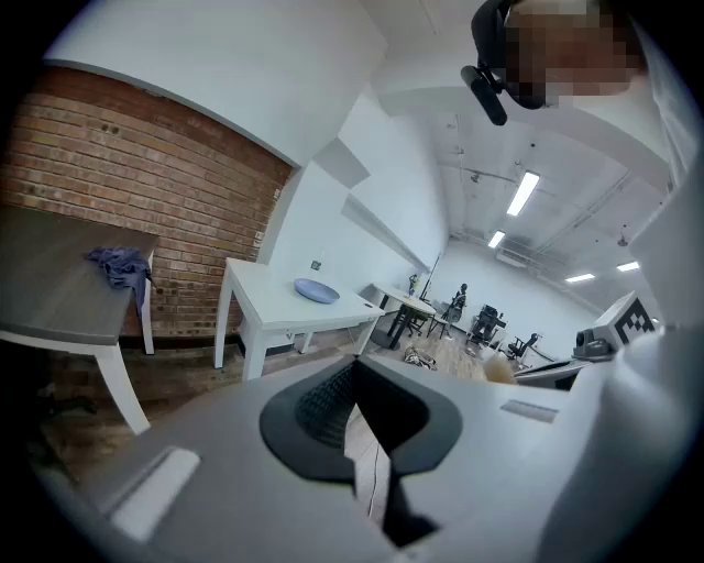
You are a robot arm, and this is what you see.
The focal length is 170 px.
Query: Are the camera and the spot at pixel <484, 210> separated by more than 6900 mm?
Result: no
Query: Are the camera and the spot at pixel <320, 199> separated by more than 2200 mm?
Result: no
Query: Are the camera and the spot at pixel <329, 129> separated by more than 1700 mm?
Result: no
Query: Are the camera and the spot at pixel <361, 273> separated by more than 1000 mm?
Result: yes
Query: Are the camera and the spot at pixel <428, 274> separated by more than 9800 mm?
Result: no
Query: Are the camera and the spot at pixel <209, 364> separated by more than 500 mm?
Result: yes
